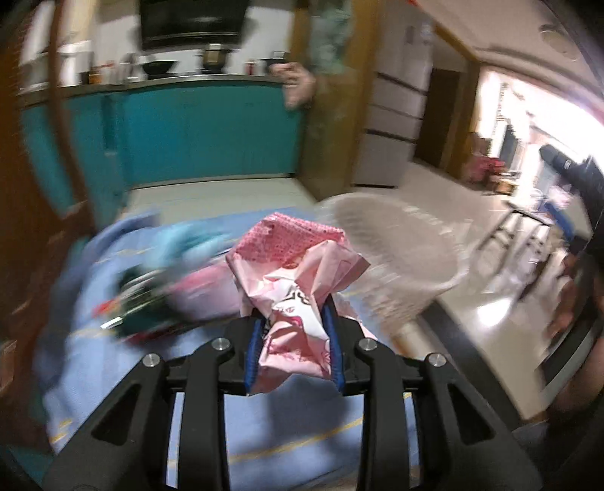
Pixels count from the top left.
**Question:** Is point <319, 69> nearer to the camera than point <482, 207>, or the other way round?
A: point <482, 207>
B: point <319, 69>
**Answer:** B: point <319, 69>

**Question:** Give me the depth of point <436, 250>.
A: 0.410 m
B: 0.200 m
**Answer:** A: 0.410 m

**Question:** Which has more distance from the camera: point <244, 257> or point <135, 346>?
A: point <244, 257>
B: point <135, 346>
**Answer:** B: point <135, 346>

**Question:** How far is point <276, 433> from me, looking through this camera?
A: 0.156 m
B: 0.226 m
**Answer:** A: 0.156 m

